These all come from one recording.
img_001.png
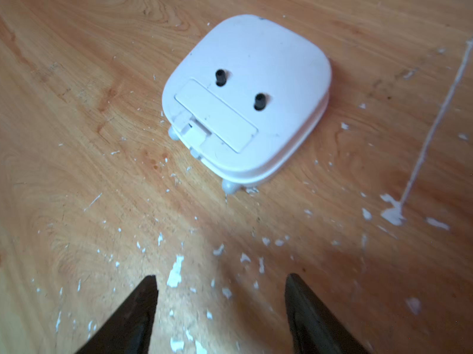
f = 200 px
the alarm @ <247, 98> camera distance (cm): 11.9
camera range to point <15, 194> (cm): 17.7
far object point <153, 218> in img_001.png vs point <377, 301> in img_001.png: point <153, 218> in img_001.png
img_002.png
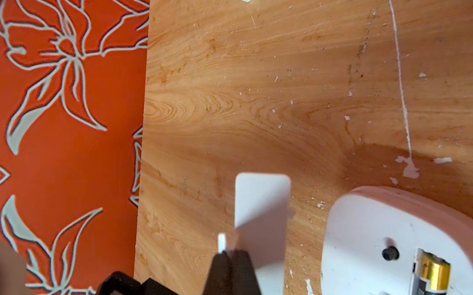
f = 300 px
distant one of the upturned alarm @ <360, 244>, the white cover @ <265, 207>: upturned alarm
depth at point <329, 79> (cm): 26.1
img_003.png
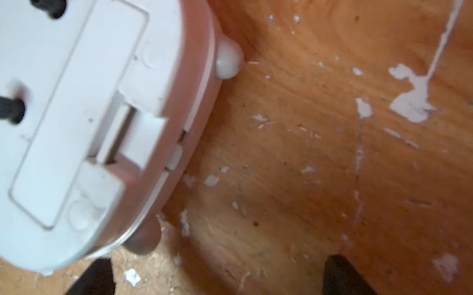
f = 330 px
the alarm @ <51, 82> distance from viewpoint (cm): 8.4
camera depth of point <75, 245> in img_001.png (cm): 15.4
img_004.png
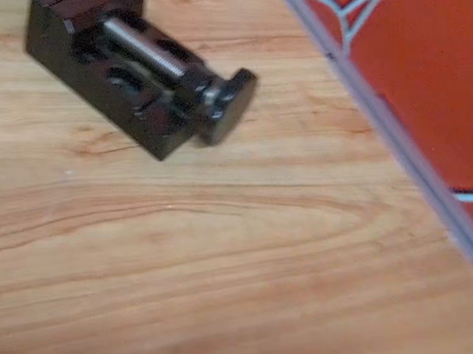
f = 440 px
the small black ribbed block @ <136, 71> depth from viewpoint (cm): 23.5
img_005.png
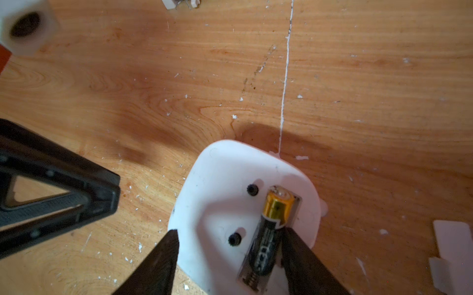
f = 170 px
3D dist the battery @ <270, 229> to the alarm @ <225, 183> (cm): 3.7
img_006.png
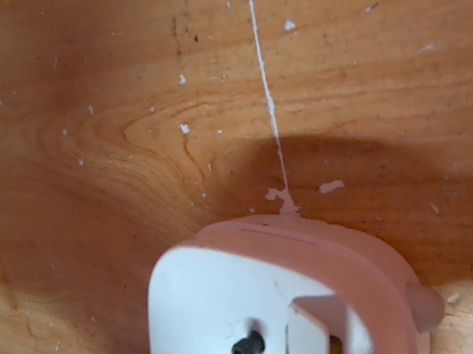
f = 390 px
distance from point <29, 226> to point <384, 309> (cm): 25.0
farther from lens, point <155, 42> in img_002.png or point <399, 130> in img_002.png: point <155, 42> in img_002.png
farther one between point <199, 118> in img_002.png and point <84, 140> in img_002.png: point <84, 140> in img_002.png
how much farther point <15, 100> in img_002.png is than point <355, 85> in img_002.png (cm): 33.0
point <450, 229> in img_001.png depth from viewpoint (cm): 11.9
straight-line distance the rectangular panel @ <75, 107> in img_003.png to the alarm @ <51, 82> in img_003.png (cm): 1.0
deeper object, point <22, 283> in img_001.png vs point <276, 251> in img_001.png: point <22, 283> in img_001.png
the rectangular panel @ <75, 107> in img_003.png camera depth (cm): 8.3
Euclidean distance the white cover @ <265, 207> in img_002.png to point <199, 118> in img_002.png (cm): 36.5
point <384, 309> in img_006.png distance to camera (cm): 9.0
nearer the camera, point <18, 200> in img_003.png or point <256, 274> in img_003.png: point <18, 200> in img_003.png
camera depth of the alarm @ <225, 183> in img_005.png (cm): 10.9
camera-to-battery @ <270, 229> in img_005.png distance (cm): 8.8
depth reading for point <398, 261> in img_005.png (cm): 10.9
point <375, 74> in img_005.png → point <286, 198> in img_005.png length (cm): 13.5
